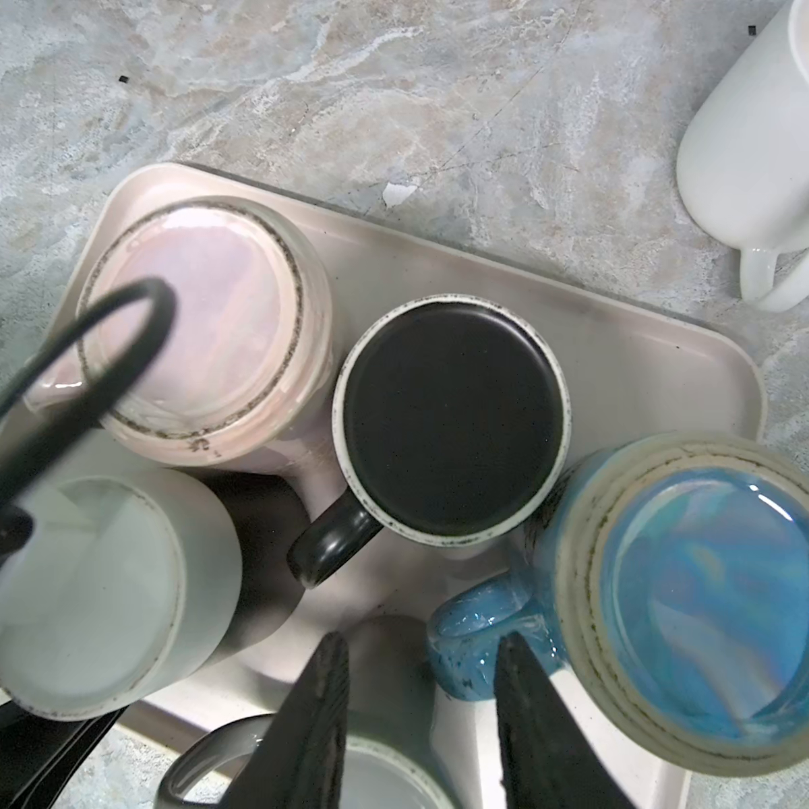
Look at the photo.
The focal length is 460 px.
Which side of the frame should the arm head for if it wants to touch the inverted off-white mug seen at (92, 594): left or right? left
If a scanner read the photo column by column starting from the left, which would it reach first: the pink mug seen at (203, 321) or the inverted blue mug seen at (721, 631)? the pink mug
Moving the pink mug seen at (203, 321) which way, left or right, would make it more off-centre in the picture? left
Suppose you tipped the photo onto its side so its top edge faced right. Which of the pink mug seen at (203, 321) or the inverted off-white mug seen at (92, 594) would sit nearer the left edge? the inverted off-white mug
